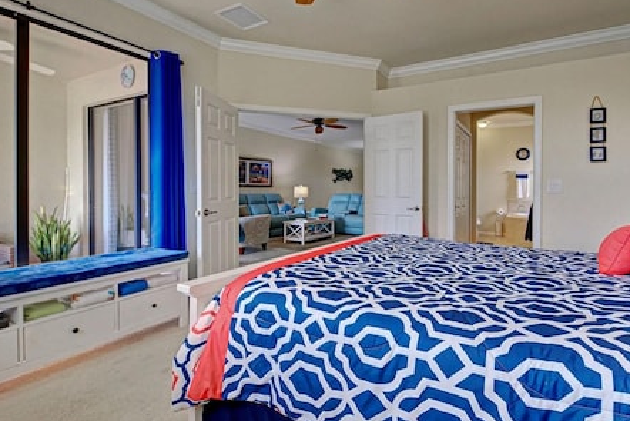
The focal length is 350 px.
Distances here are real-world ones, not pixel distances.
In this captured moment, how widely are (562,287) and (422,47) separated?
312 cm

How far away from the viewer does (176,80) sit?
3.18m

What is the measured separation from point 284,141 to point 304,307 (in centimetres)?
824

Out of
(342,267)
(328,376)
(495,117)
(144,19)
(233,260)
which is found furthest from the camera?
(495,117)

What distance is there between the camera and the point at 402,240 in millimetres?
2326

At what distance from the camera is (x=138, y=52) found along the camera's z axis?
9.99ft

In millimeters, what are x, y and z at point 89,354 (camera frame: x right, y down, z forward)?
(-1463, 943, 2572)

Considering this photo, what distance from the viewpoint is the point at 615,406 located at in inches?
27.5

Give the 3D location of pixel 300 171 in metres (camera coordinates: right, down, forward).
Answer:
(-0.33, -1.08, 9.64)

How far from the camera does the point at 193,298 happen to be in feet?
4.67

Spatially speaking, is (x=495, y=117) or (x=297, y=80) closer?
(x=297, y=80)

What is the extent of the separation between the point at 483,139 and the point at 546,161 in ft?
15.1

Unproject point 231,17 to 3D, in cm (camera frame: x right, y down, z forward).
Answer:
(-73, -174, 318)

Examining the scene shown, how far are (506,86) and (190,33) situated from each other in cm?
312

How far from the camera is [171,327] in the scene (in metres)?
3.00

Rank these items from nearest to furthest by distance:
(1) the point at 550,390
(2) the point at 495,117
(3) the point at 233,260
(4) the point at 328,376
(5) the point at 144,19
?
(1) the point at 550,390
(4) the point at 328,376
(5) the point at 144,19
(3) the point at 233,260
(2) the point at 495,117

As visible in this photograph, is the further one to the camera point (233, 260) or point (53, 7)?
point (233, 260)

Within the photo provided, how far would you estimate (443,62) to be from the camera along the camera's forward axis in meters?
3.84

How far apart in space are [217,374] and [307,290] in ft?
1.48

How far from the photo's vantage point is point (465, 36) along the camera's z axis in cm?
320

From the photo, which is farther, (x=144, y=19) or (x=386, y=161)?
(x=386, y=161)

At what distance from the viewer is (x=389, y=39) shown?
11.1 feet

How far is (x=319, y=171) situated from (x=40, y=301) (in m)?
8.29
